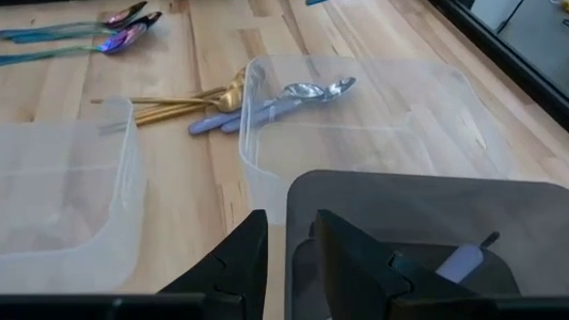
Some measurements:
### Is the spot at pixel (x=91, y=307) nearer than 6.4 cm to the camera or not?
Yep.

### How much distance separates the camera from the spot at pixel (x=550, y=284) (centimetres)? Answer in a sentence.
From the lens, the spot at pixel (x=550, y=284) is about 25.7 cm away.

### Can you tell how far the spot at pixel (x=269, y=95) is from the camera (centimetres)? Answer in a sentence.
The spot at pixel (x=269, y=95) has a depth from the camera of 40.2 cm.

### I'm trying to figure out if the spot at pixel (x=196, y=105) or the spot at pixel (x=194, y=162) is closer to the camera. Which? Answer in a sentence.
Between the spot at pixel (x=196, y=105) and the spot at pixel (x=194, y=162), the lens is nearest to the spot at pixel (x=194, y=162).

### Is the spot at pixel (x=490, y=141) nearer than 90 cm to the camera or not?
Yep.

